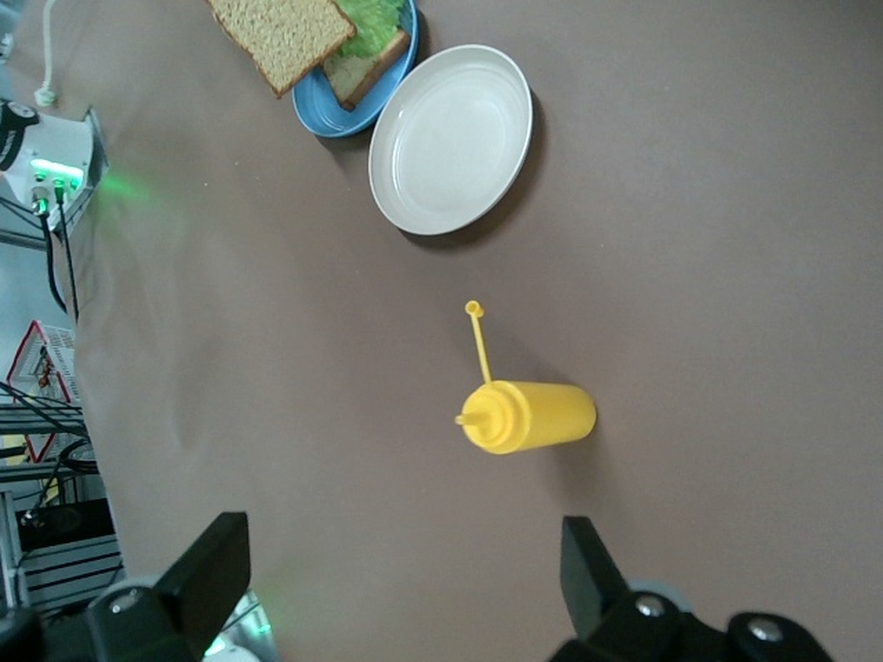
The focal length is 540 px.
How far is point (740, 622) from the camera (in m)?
0.098
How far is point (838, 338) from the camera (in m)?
0.365
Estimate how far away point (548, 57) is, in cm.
51.7
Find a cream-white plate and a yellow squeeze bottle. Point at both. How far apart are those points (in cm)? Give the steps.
Cream-white plate: at (451, 131), depth ≈ 56.2 cm
Yellow squeeze bottle: at (511, 417), depth ≈ 33.2 cm
Difference in the image plane ≈ 26.7 cm
Depth difference = 56.2 - 33.2 = 23.0 cm
Total distance = √(difference in the image plane² + depth difference²) = √(26.7² + 23.0²) = 35.2 cm
